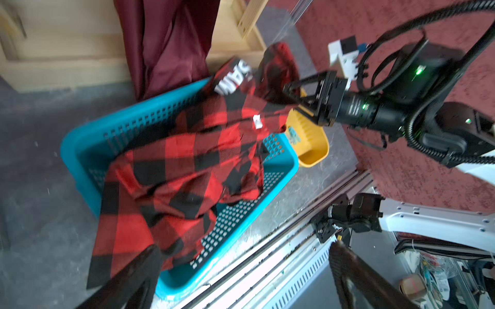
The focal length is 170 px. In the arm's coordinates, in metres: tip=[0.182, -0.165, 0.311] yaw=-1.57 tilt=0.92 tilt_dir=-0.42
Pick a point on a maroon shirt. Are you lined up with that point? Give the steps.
Maroon shirt: pixel (171, 40)
Where the gripper would land if it went straight down: (189, 233)
Gap right in the image ≈ -0.058 m
Gap up in the image ≈ 0.277 m
Image right, in the arm's axes = (cos(yaw), sin(yaw)) = (cos(-1.57), sin(-1.57)) = (0.001, -1.000)
Image up, in the arm's axes = (-sin(yaw), cos(yaw)) = (1.000, 0.001)
Move = gap right × image right + gap up × image up = -0.058 × (0.001, -1.000) + 0.277 × (1.000, 0.001) = (0.277, 0.058) m
New position = tip + move = (0.182, -0.165) + (0.277, 0.058) = (0.459, -0.107) m
Length of the move = √(0.277² + 0.058²) = 0.283 m
Lined up (within 0.02 m)? 0.283 ≥ 0.02, so no
